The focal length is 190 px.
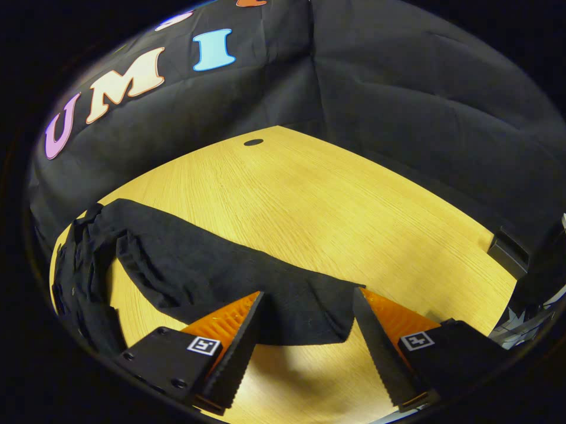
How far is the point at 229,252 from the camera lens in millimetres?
190

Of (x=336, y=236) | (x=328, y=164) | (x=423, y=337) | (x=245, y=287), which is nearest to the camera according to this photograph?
(x=423, y=337)

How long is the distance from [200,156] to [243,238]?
37.3 cm

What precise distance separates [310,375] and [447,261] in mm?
175

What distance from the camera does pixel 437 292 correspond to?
117 mm

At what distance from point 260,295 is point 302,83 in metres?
0.935

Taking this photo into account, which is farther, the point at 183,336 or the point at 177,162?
the point at 177,162

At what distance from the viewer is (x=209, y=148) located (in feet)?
1.673

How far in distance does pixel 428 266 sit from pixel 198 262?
23.1cm

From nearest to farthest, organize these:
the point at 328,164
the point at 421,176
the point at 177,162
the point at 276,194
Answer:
the point at 276,194 < the point at 328,164 < the point at 177,162 < the point at 421,176

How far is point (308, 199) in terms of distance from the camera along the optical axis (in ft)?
0.812

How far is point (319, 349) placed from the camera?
0.337ft

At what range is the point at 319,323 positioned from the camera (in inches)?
4.68

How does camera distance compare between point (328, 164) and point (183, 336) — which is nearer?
point (183, 336)

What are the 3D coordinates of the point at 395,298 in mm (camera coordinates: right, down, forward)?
(91, 79, 125)

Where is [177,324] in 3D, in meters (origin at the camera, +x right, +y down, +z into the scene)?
(-0.104, 0.113, 0.131)

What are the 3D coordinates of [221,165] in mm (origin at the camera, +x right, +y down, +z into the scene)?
(-129, -111, 382)

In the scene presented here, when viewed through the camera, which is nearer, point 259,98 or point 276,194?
point 276,194

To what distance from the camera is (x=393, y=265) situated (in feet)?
0.495

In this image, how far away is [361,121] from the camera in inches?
27.37

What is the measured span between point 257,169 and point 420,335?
33.7cm

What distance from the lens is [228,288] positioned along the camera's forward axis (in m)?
0.156

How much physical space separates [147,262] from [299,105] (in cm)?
88.3
